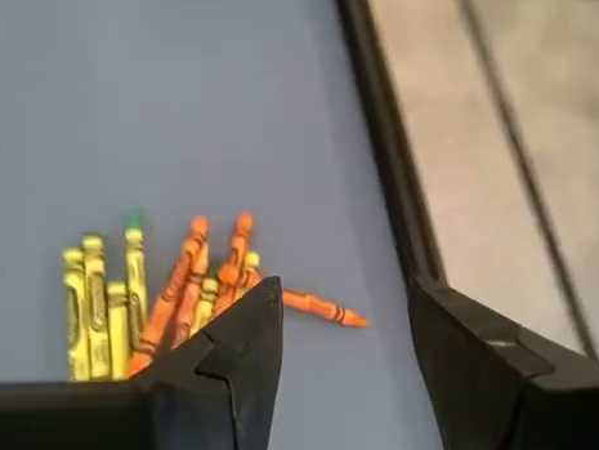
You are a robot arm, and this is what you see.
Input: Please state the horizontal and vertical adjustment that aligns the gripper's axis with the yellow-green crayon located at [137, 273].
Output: 93 millimeters to the left, 39 millimeters down
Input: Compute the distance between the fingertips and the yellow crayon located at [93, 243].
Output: 149 millimeters
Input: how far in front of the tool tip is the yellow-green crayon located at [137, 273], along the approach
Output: 90 millimeters
